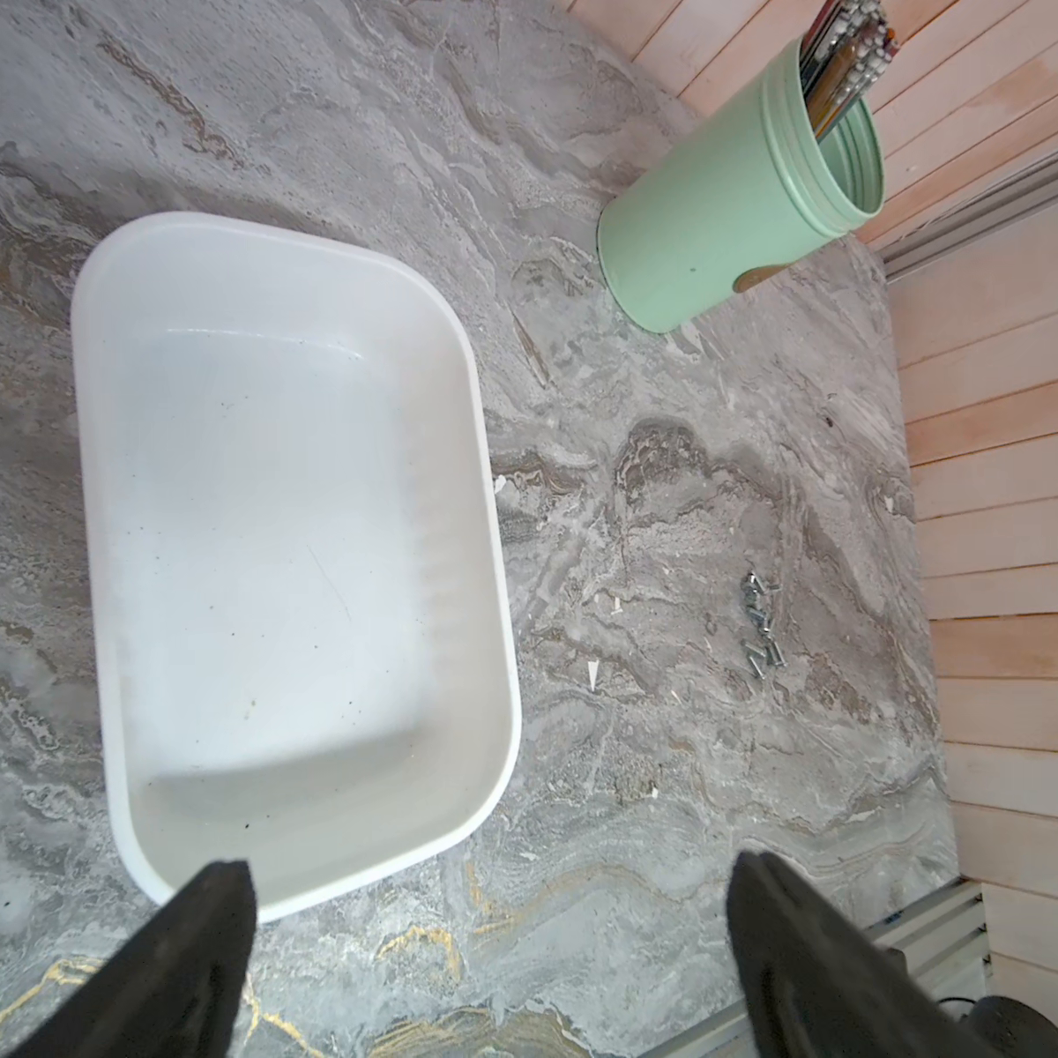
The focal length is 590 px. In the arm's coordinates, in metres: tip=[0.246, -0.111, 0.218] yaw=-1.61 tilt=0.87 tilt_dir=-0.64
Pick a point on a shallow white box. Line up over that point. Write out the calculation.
Shallow white box: pixel (474, 463)
Spot straight below the gripper: (234, 752)
Error right in the picture ≈ 0.086 m
Error up in the picture ≈ 0.122 m
Picture right, in the arm's axes = (cos(yaw), sin(yaw)) = (cos(-1.61), sin(-1.61)) = (-0.039, -0.999)
Picture up, in the arm's axes = (-sin(yaw), cos(yaw)) = (0.999, -0.039)
Move = error right * picture right + error up * picture up = 0.086 * (-0.039, -0.999) + 0.122 * (0.999, -0.039) = (0.119, -0.091) m
Target = tip + move = (0.246, -0.111) + (0.119, -0.091) = (0.365, -0.202) m
Distance to move = sqrt(0.119^2 + (-0.091)^2) = 0.150 m
Already lined up (within 0.02 m)? 0.150 >= 0.02, so no
